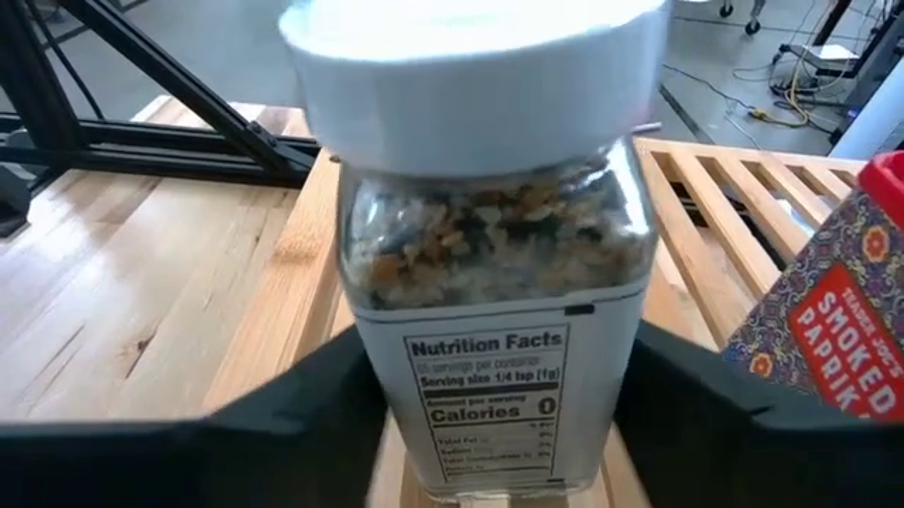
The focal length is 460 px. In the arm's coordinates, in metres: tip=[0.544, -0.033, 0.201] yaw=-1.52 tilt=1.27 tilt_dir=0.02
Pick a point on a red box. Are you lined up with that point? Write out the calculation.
Red box: pixel (834, 318)
Spot straight below the gripper: below the image
Offset right in the image ≈ 0.074 m
Offset up in the image ≈ -0.003 m
Image right, in the arm's axes = (cos(yaw), sin(yaw)) = (cos(-1.52), sin(-1.52)) = (0.051, -0.999)
Image up, in the arm's axes = (-sin(yaw), cos(yaw)) = (0.999, 0.051)
Move = offset right × image right + offset up × image up = 0.074 × (0.051, -0.999) + (-0.003) × (0.999, 0.051) = (0.001, -0.074) m
New position = tip + move = (0.544, -0.033) + (0.001, -0.074) = (0.545, -0.107) m
Distance to move = √(0.001² + (-0.074)²) = 0.074 m
Lined up (within 0.02 m)? 0.074 ≥ 0.02, so no
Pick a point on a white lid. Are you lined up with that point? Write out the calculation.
White lid: pixel (480, 99)
Spot straight below the gripper: below the image
Offset right in the image ≈ -0.015 m
Offset up in the image ≈ -0.029 m, ignoring height (the point only appears above the landing spot because of the viewpoint)
Image right, in the arm's axes = (cos(yaw), sin(yaw)) = (cos(-1.52), sin(-1.52)) = (0.051, -0.999)
Image up, in the arm's axes = (-sin(yaw), cos(yaw)) = (0.999, 0.051)
Move = offset right × image right + offset up × image up = -0.015 × (0.051, -0.999) + (-0.029) × (0.999, 0.051) = (-0.030, 0.014) m
New position = tip + move = (0.544, -0.033) + (-0.030, 0.014) = (0.514, -0.019) m
Distance to move = √((-0.030)² + 0.014²) = 0.033 m
Lined up (within 0.02 m)? 0.033 ≥ 0.02, so no
